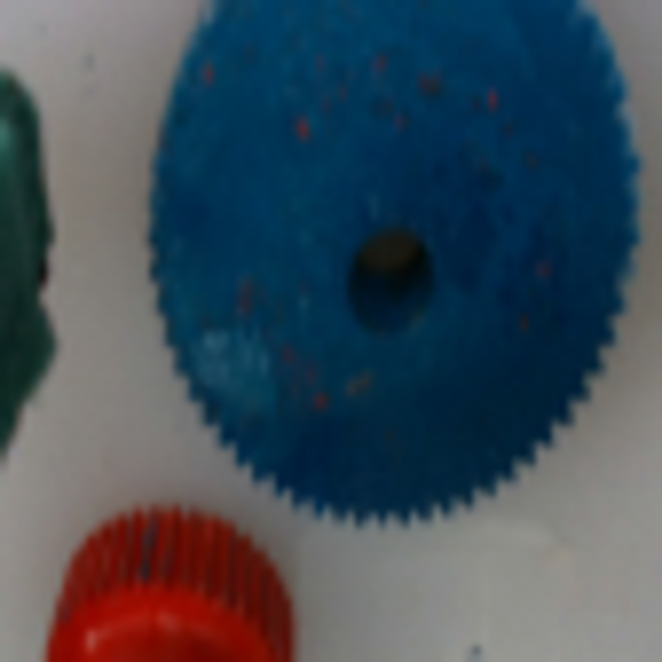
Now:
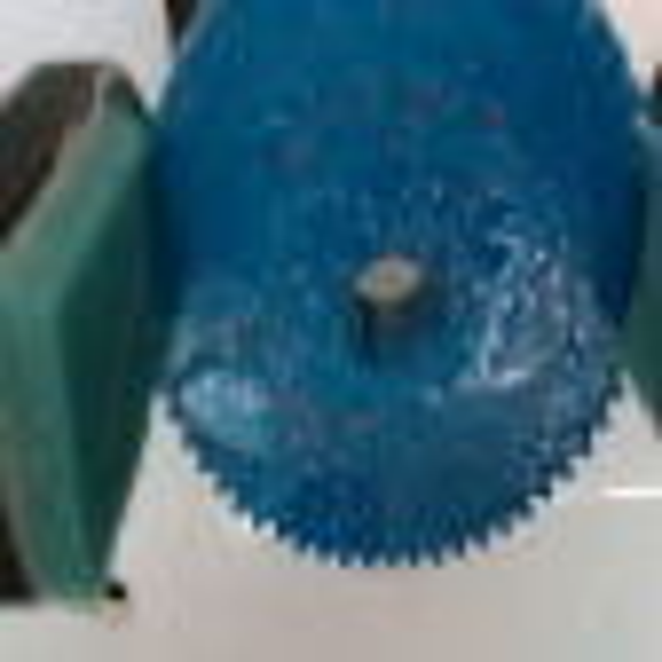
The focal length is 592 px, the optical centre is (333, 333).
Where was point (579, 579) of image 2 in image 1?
out of view
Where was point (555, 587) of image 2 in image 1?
out of view
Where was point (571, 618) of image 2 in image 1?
out of view
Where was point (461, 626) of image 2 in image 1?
out of view
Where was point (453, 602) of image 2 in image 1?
out of view
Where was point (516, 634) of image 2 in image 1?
out of view
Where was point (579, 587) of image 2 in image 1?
out of view
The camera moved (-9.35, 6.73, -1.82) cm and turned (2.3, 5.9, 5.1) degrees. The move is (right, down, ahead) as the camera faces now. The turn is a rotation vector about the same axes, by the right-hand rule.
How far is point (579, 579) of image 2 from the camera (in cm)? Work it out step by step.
Same point in image 1: out of view, so can't triangulate
Estimated depth: about 39.0 cm
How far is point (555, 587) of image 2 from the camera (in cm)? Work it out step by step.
Same point in image 1: out of view, so can't triangulate
Estimated depth: about 39.1 cm
